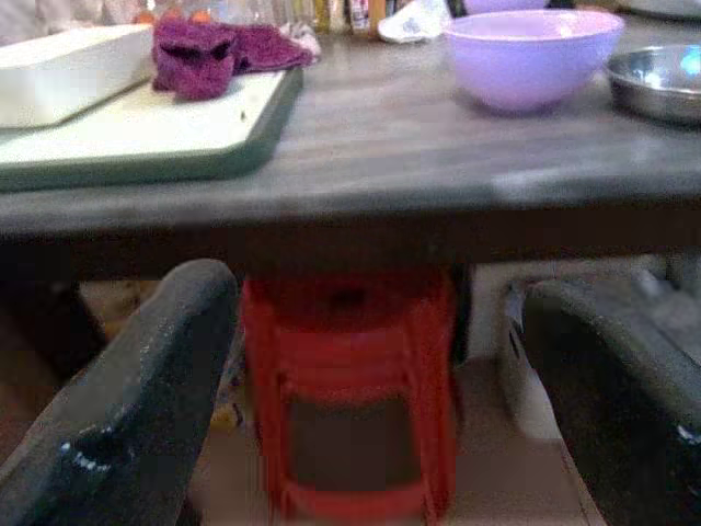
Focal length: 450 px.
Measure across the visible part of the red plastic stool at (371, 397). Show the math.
Actual span ≈ 28.9 cm
Opposite edges: (255, 399), (450, 397)
Apparent span = √((450 - 255)² + (399 - 397)²) = 195 px
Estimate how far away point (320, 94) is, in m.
0.468
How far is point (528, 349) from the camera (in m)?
0.099
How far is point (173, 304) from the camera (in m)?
0.076
